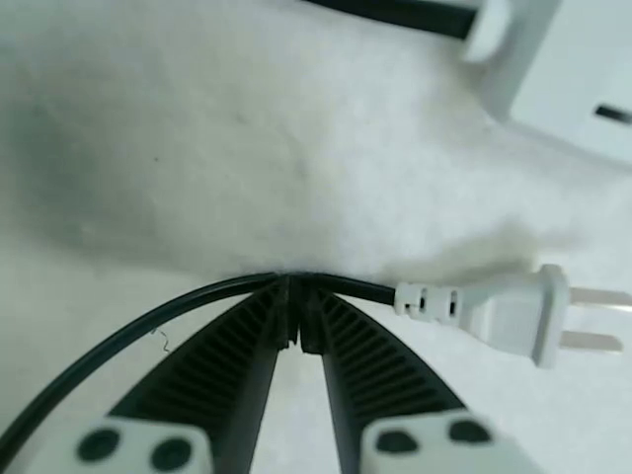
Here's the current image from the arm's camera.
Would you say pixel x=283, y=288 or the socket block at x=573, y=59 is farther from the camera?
pixel x=283, y=288
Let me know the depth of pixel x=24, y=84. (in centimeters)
12
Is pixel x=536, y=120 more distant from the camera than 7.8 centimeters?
Yep.
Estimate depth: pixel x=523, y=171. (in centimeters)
13
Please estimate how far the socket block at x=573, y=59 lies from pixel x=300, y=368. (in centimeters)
12
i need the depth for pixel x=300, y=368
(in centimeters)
16
